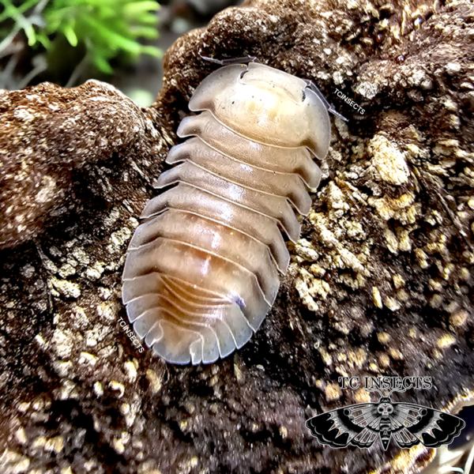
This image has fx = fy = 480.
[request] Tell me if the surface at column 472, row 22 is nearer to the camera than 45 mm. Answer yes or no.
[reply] yes
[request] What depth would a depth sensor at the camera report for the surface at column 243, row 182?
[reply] 23 mm
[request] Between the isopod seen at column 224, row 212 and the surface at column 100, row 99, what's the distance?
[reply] 8 mm
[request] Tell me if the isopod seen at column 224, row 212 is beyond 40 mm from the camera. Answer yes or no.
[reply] no
